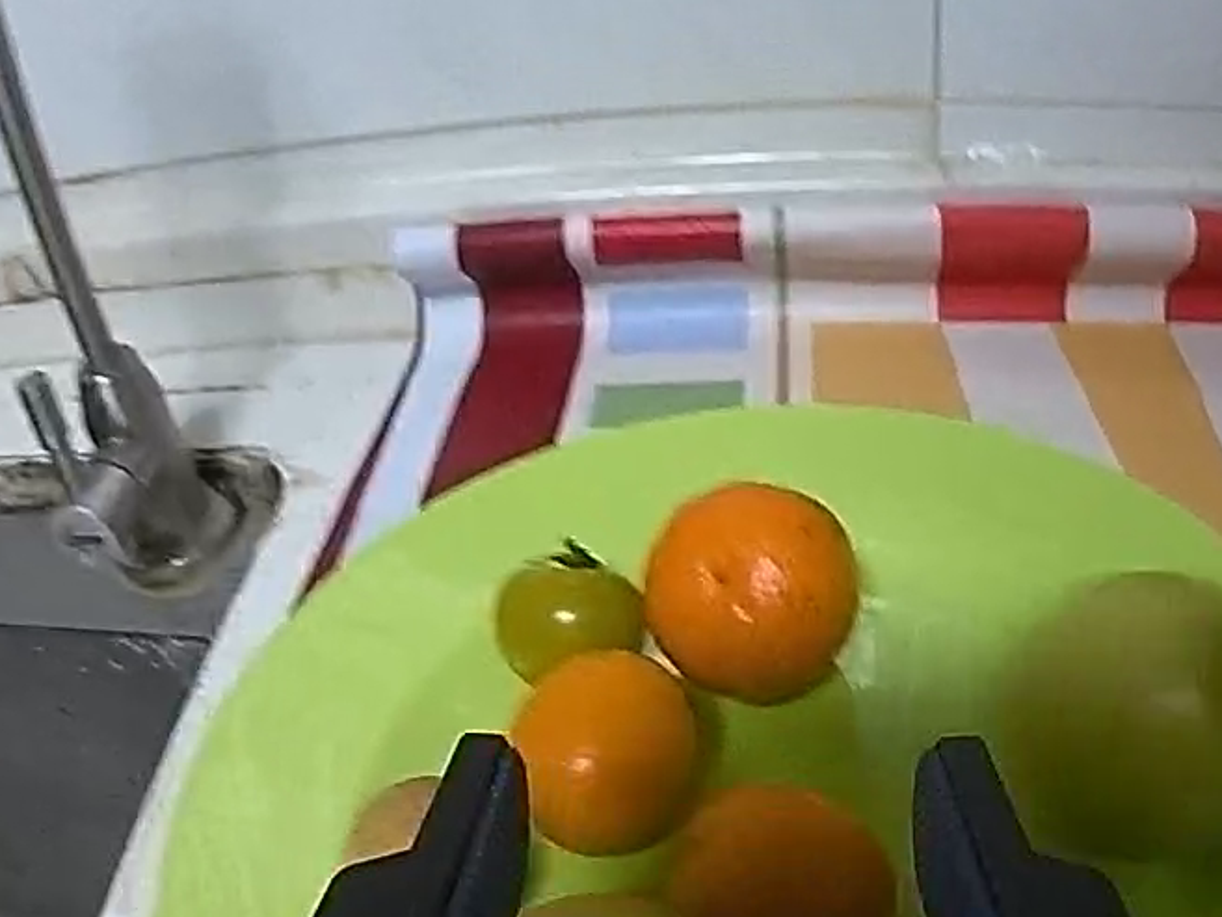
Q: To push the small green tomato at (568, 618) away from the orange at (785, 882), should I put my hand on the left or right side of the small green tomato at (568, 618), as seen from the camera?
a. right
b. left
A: a.
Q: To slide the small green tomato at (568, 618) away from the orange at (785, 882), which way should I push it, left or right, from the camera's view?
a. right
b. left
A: b.
